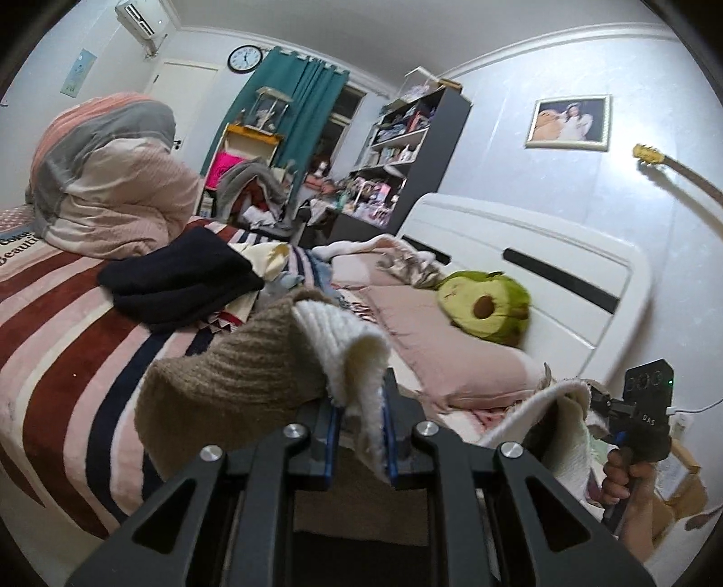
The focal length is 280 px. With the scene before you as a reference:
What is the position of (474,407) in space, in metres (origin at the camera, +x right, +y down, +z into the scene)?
(0.251, 0.225, 0.537)

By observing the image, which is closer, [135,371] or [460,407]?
[135,371]

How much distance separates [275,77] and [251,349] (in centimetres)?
339.1

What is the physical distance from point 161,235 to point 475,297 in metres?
0.974

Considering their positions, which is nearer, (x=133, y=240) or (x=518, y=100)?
(x=133, y=240)

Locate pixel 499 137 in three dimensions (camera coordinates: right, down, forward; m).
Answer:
(0.846, -1.005, 1.285)

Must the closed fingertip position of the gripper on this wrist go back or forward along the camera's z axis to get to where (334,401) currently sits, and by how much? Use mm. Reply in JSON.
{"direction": "back", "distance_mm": 34}

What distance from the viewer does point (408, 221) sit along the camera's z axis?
5.649 ft

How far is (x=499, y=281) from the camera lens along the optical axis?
2.695 feet

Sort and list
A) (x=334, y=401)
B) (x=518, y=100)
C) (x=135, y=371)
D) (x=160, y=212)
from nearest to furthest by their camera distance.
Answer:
(x=334, y=401), (x=135, y=371), (x=160, y=212), (x=518, y=100)

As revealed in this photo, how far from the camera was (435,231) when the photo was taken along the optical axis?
56.76 inches

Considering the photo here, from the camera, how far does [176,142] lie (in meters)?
2.201

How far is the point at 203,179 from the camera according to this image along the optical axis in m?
2.439

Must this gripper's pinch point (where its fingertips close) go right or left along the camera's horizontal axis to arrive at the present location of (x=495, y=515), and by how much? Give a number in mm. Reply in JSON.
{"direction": "right", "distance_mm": 37}

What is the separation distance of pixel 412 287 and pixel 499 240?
434 millimetres

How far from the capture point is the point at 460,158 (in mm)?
1608

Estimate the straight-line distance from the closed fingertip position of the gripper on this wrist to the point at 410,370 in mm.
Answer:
528

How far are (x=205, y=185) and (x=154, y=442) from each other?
2945mm

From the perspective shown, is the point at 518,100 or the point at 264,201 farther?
the point at 264,201

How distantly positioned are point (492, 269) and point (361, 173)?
2.097m

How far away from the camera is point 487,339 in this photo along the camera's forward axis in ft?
2.577

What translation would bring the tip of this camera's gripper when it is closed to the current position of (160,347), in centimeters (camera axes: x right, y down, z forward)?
(-30.6, 3.1, 21.3)

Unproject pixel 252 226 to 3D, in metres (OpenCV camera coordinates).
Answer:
(-0.817, -0.599, 1.945)

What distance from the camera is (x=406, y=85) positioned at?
2098mm

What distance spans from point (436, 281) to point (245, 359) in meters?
1.030

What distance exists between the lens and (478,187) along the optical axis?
1.413 m

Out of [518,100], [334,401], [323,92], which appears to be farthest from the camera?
[323,92]
